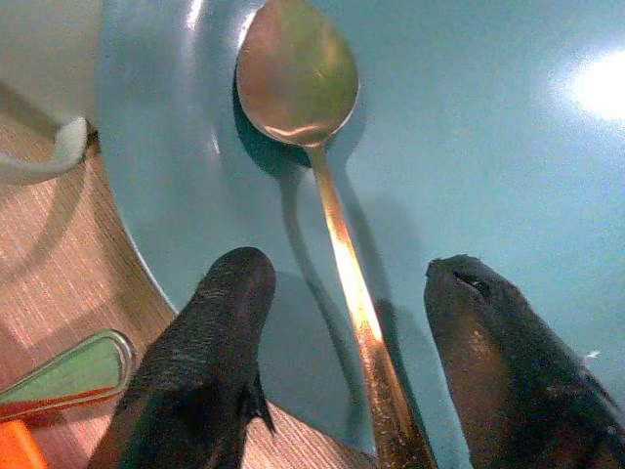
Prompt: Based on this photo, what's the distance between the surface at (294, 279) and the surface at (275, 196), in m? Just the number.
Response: 0.028

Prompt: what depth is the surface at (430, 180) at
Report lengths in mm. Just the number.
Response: 125

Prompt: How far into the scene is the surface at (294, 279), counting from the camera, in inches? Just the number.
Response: 4.7

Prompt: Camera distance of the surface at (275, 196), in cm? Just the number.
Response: 12.8

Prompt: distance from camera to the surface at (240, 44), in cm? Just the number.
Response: 13.0

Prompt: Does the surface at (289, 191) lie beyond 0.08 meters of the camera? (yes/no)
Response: yes

